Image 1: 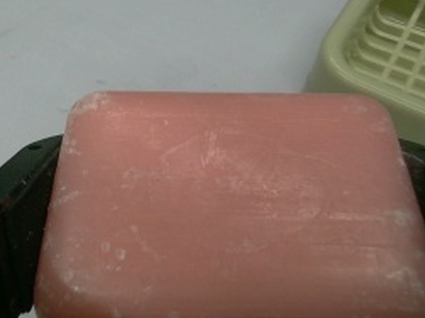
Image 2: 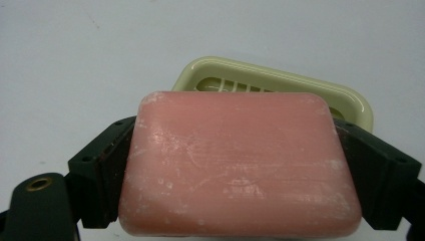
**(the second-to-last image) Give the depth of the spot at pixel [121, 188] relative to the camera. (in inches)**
2.8

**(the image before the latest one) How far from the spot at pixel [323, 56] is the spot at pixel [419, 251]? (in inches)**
3.5

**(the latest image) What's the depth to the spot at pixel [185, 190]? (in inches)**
2.5

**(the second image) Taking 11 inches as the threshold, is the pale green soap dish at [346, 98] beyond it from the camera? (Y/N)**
N

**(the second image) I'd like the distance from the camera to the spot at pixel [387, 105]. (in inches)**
6.3

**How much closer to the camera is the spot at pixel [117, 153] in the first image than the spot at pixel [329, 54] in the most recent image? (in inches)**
4.4

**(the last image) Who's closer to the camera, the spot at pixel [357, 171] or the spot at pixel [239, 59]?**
spot at pixel [357, 171]

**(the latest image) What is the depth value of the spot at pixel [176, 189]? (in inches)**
2.5

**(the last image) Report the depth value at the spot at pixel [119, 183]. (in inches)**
2.9

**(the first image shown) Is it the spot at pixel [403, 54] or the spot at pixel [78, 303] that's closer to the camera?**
spot at pixel [78, 303]

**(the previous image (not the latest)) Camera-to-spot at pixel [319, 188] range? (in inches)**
2.9

